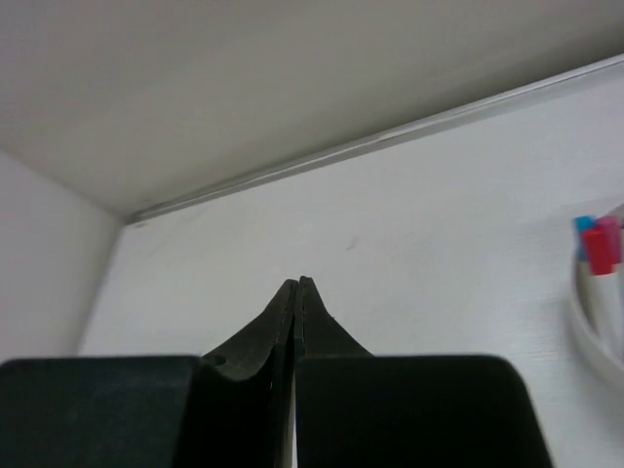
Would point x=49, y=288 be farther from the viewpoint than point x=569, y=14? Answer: Yep.
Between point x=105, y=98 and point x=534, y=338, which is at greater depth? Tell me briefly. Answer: Point x=105, y=98, by depth.
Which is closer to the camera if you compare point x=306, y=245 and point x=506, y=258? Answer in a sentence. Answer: That's point x=506, y=258.
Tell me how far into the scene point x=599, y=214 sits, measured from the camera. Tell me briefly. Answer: Roughly 36.0 centimeters from the viewpoint.
